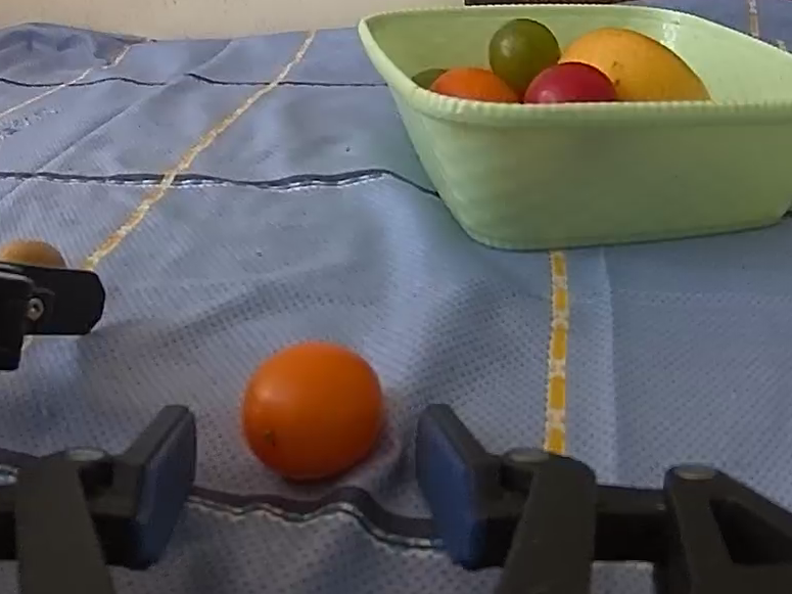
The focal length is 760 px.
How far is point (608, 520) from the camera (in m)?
0.085
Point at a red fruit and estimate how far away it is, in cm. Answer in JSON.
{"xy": [566, 82], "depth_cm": 21.4}
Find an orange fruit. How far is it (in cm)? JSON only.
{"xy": [311, 409], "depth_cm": 15.2}
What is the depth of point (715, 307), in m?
0.201
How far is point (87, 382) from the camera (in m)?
0.196
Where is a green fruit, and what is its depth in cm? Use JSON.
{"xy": [521, 49], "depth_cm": 26.4}
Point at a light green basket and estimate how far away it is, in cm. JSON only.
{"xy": [584, 174], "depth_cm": 21.7}
